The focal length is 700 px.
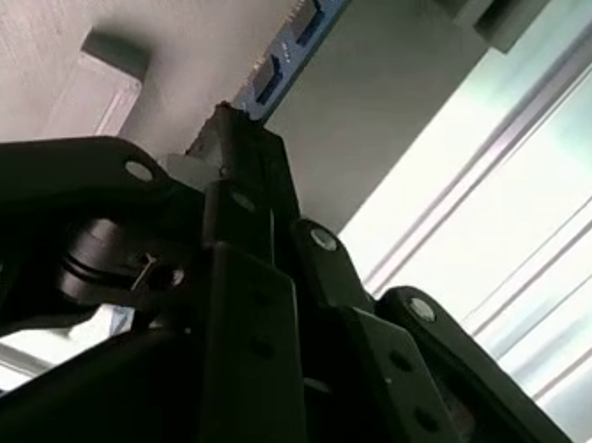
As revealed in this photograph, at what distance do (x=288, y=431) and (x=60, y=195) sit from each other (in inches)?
1.80

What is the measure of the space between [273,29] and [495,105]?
0.066 meters

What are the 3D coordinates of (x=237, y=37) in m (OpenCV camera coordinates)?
(-0.015, -0.046, 0.174)

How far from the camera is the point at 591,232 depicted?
22.6 centimetres

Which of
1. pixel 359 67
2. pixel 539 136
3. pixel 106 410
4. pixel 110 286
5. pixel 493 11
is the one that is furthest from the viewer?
pixel 539 136

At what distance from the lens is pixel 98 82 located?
166 mm

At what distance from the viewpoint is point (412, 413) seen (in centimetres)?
8.6

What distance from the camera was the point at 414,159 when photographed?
0.677ft

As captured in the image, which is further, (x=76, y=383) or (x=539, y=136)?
(x=539, y=136)

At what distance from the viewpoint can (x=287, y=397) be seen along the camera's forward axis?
79mm

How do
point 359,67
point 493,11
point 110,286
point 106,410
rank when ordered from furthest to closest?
point 359,67 → point 493,11 → point 110,286 → point 106,410

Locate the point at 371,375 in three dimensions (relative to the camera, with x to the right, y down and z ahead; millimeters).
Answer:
(9, 19, 91)

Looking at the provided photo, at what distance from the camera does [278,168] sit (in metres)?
0.144

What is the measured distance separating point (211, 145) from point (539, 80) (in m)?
0.099

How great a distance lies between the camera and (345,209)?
0.677 feet

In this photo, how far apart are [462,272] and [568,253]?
3.2cm

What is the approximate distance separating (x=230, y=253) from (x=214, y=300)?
1.2 centimetres

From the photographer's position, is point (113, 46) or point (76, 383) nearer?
point (76, 383)

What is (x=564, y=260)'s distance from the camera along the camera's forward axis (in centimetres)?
23.1

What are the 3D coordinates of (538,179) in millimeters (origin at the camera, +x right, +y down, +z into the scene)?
(69, -12, 214)

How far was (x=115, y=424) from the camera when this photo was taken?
7.1 centimetres

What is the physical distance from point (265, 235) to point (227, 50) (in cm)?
7.8

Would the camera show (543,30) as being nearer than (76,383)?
No
